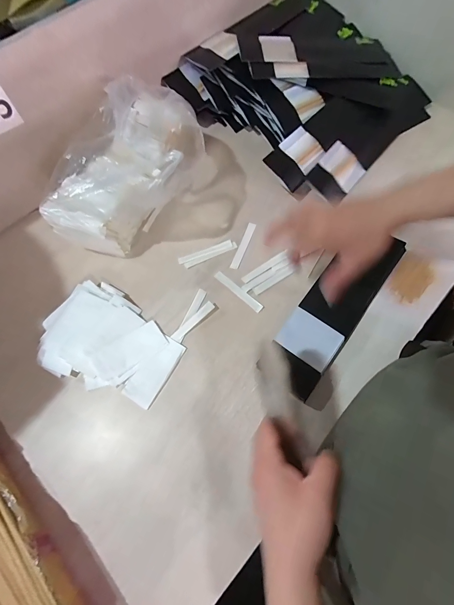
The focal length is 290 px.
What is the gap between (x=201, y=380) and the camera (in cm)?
40.0

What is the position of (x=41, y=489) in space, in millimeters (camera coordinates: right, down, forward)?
(-236, 237, 366)

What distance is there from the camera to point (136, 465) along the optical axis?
368 mm

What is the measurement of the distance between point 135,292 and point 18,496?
289 mm

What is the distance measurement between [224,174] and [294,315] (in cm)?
29.4

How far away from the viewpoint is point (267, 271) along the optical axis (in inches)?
17.82

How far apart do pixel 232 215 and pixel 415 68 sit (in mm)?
555

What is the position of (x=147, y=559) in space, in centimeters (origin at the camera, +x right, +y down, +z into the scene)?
(-9.0, 29.1, 32.7)

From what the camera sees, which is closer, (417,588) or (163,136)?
(417,588)

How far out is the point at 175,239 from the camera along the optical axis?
491 mm

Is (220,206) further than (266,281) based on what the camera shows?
Yes

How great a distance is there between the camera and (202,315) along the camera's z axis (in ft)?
1.407

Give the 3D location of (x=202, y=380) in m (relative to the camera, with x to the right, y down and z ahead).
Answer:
(-0.034, 0.109, 0.400)

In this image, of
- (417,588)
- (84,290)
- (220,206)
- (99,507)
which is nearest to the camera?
(417,588)

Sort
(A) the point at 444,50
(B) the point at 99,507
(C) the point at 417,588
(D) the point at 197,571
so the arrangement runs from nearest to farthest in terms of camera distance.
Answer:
(C) the point at 417,588 < (D) the point at 197,571 < (B) the point at 99,507 < (A) the point at 444,50

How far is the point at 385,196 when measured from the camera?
0.349 metres

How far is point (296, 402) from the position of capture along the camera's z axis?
0.380 m

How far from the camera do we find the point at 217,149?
0.547 metres

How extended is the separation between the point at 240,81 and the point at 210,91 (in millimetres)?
61

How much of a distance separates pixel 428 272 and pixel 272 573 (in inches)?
16.93

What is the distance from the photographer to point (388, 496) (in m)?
0.224

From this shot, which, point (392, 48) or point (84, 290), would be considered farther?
point (392, 48)

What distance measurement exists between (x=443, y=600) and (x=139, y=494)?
0.310 metres
